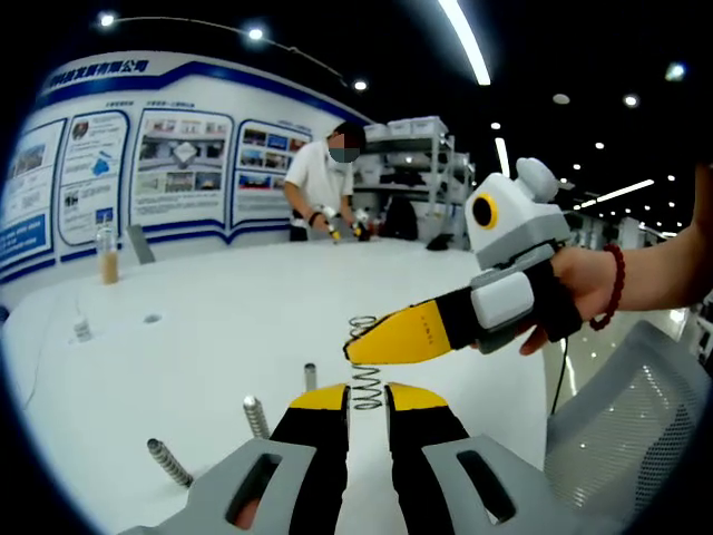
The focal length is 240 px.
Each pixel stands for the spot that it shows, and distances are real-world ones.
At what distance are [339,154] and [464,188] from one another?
257.8cm

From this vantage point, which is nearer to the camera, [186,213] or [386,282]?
[386,282]

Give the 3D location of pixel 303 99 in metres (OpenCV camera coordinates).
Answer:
(-0.696, -2.050, 2.188)

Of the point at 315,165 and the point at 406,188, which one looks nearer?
the point at 315,165

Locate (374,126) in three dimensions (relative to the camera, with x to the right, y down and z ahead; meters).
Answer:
(0.147, -1.727, 2.406)

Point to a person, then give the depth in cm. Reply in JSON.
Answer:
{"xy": [324, 190], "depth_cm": 144.6}

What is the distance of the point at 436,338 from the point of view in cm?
10.2

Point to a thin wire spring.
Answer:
(364, 380)

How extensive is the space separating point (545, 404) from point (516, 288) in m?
0.247

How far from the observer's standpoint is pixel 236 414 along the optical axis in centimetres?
18.7

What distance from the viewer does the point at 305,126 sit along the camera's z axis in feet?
7.731

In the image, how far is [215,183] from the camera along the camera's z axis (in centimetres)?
175.2

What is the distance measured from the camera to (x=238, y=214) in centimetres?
205.5

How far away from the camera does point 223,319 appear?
376 mm

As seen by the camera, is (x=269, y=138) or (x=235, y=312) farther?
(x=269, y=138)

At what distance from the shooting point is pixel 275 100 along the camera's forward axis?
75.81 inches

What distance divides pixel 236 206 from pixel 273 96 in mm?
1285

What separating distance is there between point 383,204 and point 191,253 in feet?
8.112

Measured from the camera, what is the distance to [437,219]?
2.333 meters
